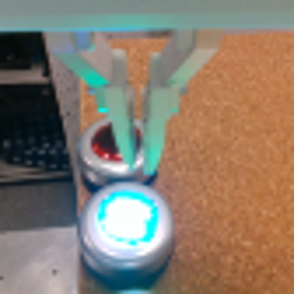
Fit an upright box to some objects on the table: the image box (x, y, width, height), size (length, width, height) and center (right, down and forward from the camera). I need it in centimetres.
silver round push light: [77, 182, 98, 94], [6.3, 6.2, 4.2], [-1.5, 6.4, 26.4] cm

